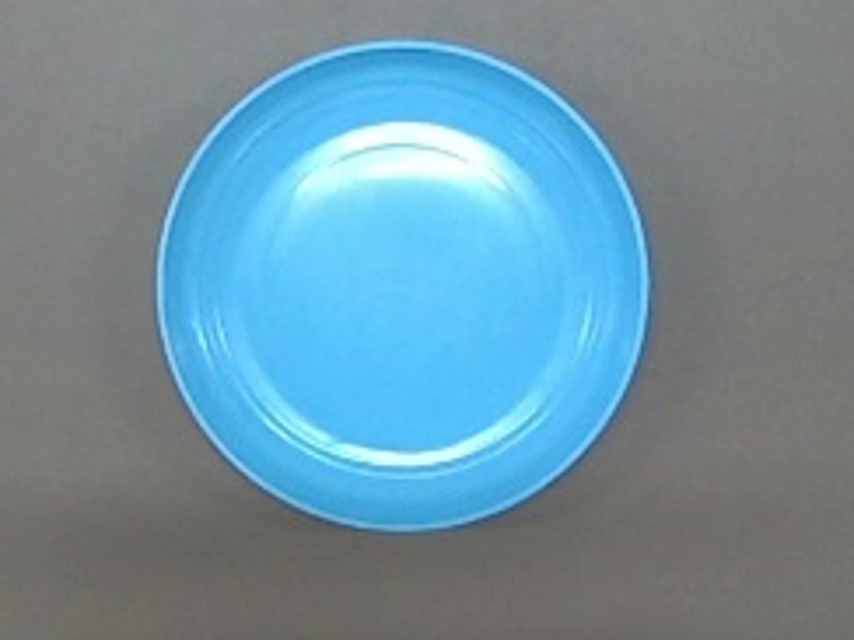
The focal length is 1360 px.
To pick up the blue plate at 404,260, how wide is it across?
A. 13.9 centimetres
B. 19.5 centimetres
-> B
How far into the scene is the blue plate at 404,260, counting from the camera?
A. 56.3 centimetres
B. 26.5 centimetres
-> A
